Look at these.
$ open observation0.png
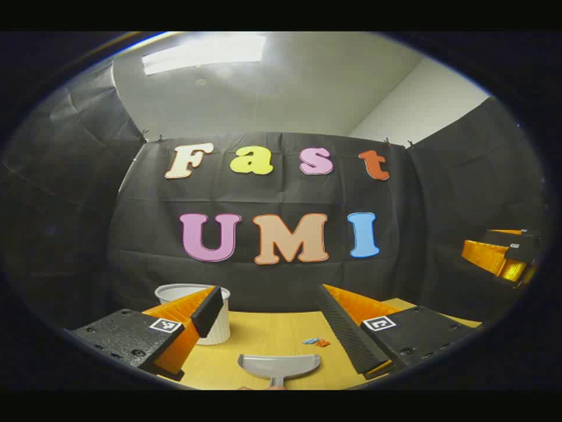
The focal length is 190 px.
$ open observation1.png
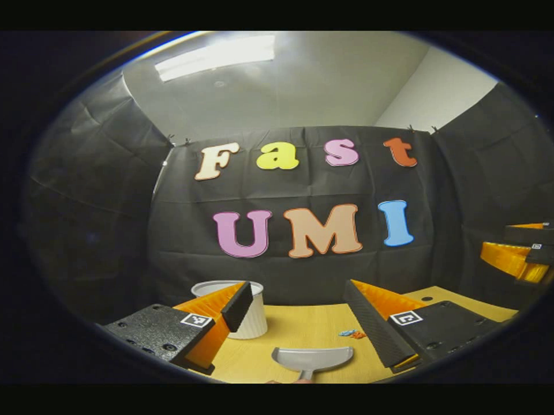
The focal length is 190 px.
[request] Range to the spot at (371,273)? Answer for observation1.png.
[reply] The depth is 639 millimetres.
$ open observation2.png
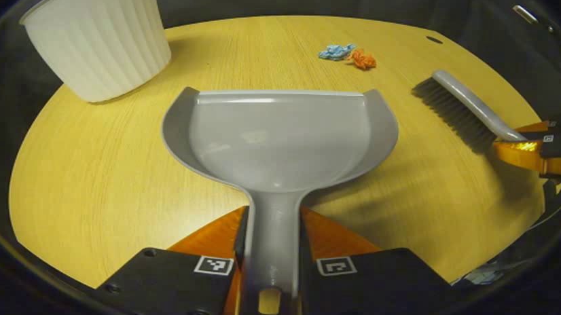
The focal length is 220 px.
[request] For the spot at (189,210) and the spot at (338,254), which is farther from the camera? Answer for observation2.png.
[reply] The spot at (189,210), it's more distant.
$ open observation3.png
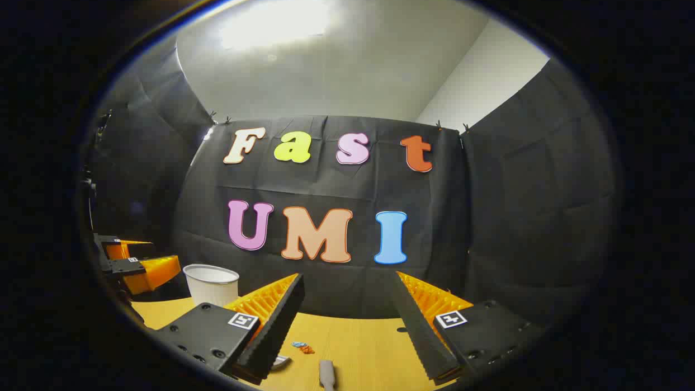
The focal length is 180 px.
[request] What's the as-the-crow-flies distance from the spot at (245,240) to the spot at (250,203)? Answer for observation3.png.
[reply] I get 241 millimetres.
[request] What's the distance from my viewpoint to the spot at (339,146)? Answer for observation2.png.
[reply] Its depth is about 180 millimetres.
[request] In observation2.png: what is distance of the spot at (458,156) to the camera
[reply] Approximately 176 millimetres.
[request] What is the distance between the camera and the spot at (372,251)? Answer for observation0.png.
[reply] It's roughly 748 millimetres from the lens.
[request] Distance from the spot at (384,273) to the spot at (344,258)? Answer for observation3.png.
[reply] My estimate is 221 millimetres.
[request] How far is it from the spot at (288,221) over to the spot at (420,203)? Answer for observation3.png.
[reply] They're about 714 millimetres apart.
